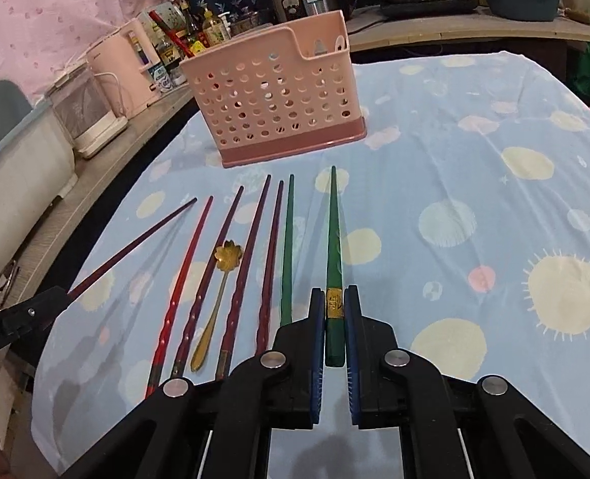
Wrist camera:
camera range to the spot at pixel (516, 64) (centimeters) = 37.3
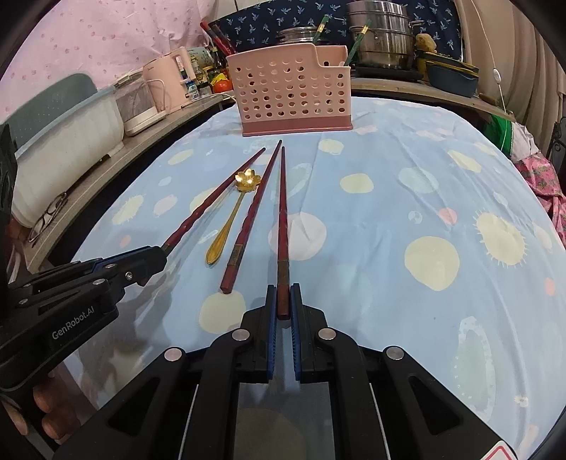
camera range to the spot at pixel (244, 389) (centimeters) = 9.9
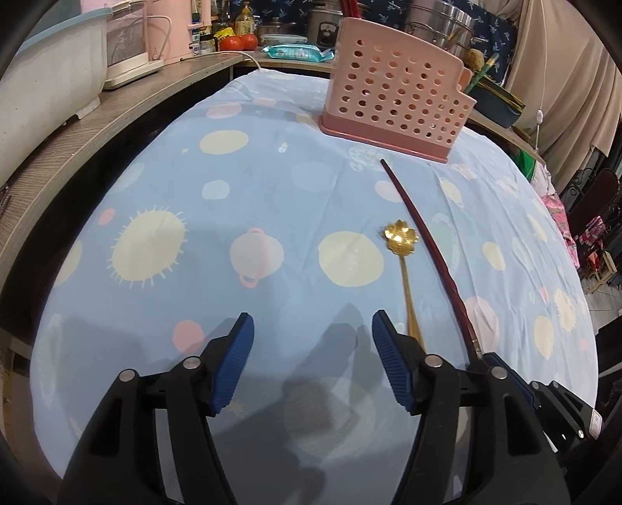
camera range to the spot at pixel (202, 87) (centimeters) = 35.3
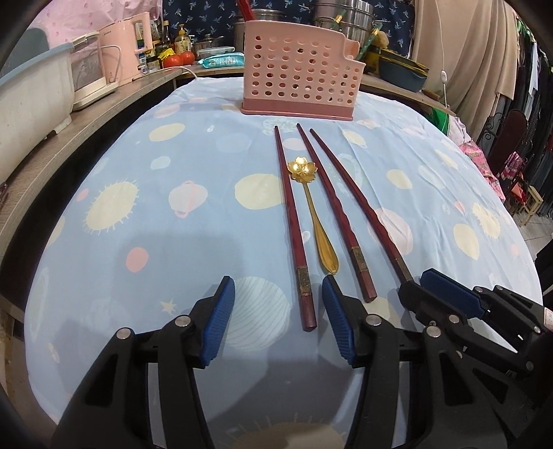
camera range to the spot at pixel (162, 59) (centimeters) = 58.3
